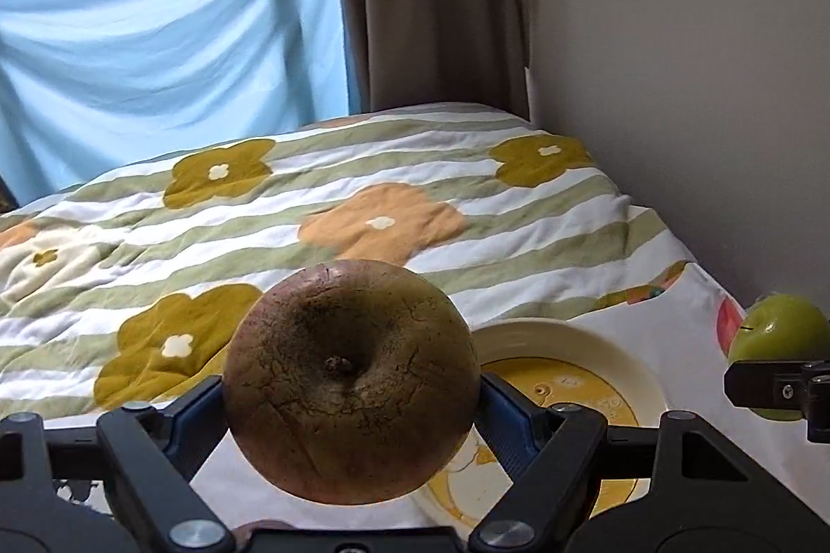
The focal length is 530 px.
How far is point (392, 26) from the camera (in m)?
1.360
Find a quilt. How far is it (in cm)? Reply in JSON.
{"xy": [235, 256], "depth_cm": 92.2}
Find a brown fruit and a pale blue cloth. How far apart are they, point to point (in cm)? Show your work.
Brown fruit: at (351, 381), depth ≈ 12.3 cm
Pale blue cloth: at (143, 57), depth ≈ 140.9 cm
Offset in the image plane ≈ 90.5 cm
Depth offset = 140.9 - 12.3 = 128.6 cm
Straight-line distance = sqrt(offset in the image plane^2 + depth offset^2) = sqrt(90.5^2 + 128.6^2) = 157.3 cm
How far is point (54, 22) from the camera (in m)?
1.267
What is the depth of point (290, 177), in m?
1.134
